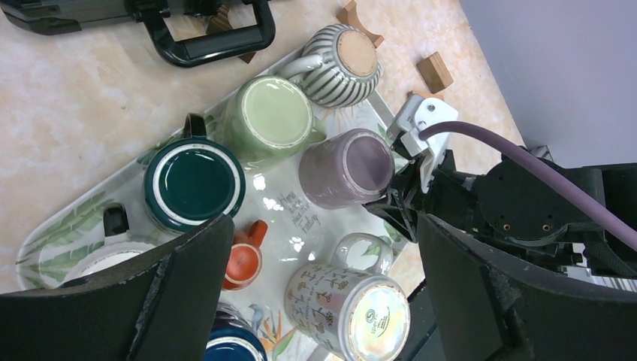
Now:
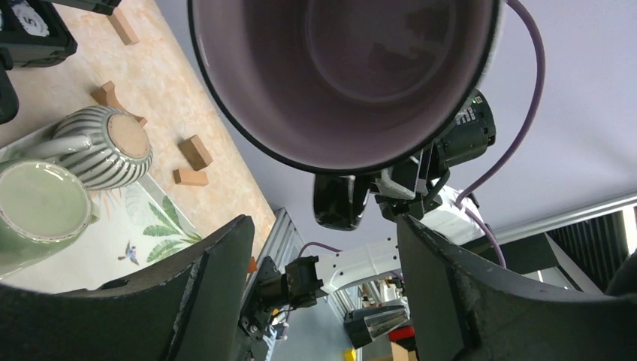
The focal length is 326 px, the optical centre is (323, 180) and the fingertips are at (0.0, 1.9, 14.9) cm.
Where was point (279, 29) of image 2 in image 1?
out of view
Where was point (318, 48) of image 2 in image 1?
out of view
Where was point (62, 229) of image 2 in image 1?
[287, 138]
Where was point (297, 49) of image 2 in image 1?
out of view
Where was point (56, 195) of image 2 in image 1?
[286, 108]
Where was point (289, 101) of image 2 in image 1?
out of view
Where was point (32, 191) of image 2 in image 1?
[268, 103]
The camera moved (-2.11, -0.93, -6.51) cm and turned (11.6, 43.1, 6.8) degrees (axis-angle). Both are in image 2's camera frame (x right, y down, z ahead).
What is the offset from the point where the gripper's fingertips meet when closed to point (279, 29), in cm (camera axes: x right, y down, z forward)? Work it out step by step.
Same point in image 1: out of view, so can't triangulate
Depth by eye: about 13.4 cm
Right of the camera = (x - centre x) * depth / focal length = (279 - 323) * 13.4 / 326 = -1.8 cm
Down from the camera = (y - centre y) * depth / focal length = (29 - 180) * 13.4 / 326 = -6.2 cm
Offset = (right, down, depth) - fingertips = (-1.8, -6.2, 13.4) - (0.0, 1.9, 14.9) = (-1.8, -8.1, -1.5) cm
Would closing now pinch that exact spot? no
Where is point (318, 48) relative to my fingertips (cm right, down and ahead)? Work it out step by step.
Same point in image 1: out of view, so can't triangulate
Depth by eye: about 14.7 cm
Right of the camera = (x - centre x) * depth / focal length = (318 - 323) * 14.7 / 326 = -0.2 cm
Down from the camera = (y - centre y) * depth / focal length = (48 - 180) * 14.7 / 326 = -6.0 cm
Offset = (right, down, depth) - fingertips = (-0.2, -6.0, 14.7) - (0.0, 1.9, 14.9) = (-0.2, -7.9, -0.2) cm
Would closing now pinch that exact spot? no
